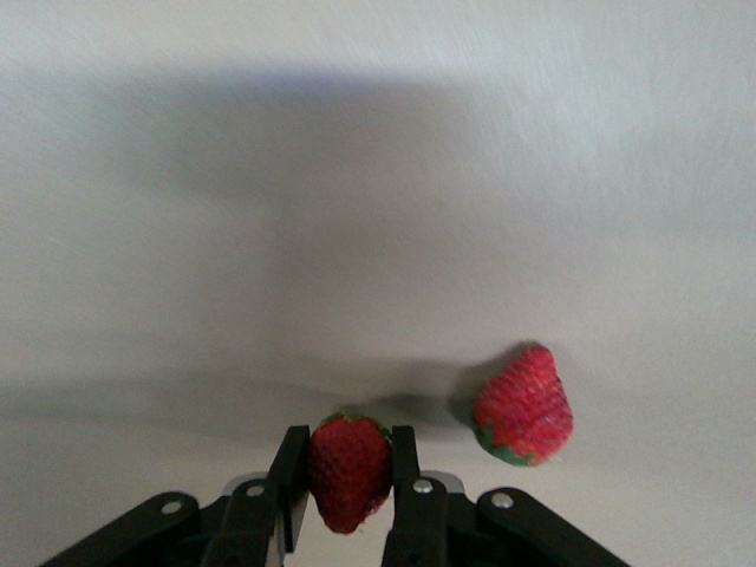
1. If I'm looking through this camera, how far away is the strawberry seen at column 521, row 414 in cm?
14.1 centimetres
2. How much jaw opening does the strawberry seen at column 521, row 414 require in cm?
3.0 centimetres
